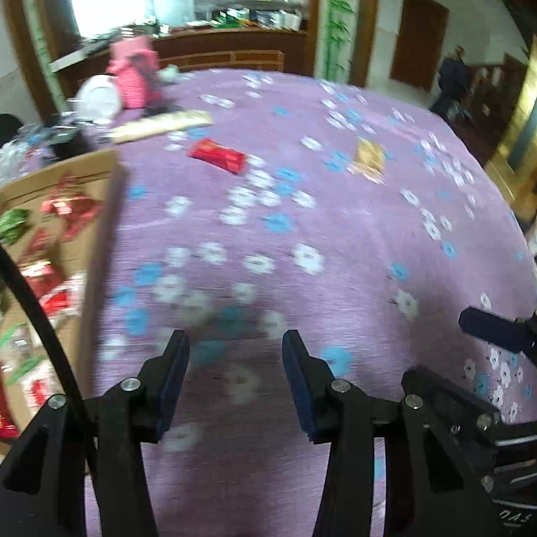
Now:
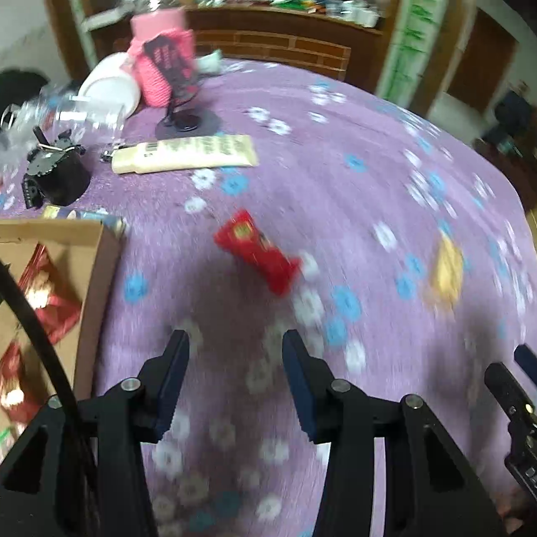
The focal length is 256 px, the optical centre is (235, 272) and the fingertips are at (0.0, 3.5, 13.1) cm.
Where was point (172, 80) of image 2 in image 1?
[147, 84]
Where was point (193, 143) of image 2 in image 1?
[167, 116]
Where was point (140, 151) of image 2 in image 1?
[130, 125]
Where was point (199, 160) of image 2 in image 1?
[173, 124]
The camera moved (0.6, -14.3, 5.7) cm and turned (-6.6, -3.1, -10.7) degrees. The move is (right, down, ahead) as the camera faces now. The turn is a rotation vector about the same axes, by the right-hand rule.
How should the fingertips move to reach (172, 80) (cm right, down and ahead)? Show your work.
Match in image 1: (147, 84)
Lens distortion: too large to triangulate
Depth by eye ~ 20.1 cm
Right of the camera ~ -6.4 cm
Down from the camera ~ -19.7 cm
Offset = (right, down, depth) - fingertips = (-6.4, -19.7, 20.1) - (0.0, 3.5, 13.1) = (-6.4, -23.2, 7.0) cm
Between the fingers? no
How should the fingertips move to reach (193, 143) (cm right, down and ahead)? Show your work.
Match in image 1: (167, 116)
Lens distortion: too large to triangulate
Depth by eye ~ 22.6 cm
Right of the camera ~ -4.1 cm
Down from the camera ~ -12.7 cm
Offset = (right, down, depth) - fingertips = (-4.1, -12.7, 22.6) - (0.0, 3.5, 13.1) = (-4.1, -16.2, 9.5) cm
Between the fingers? no
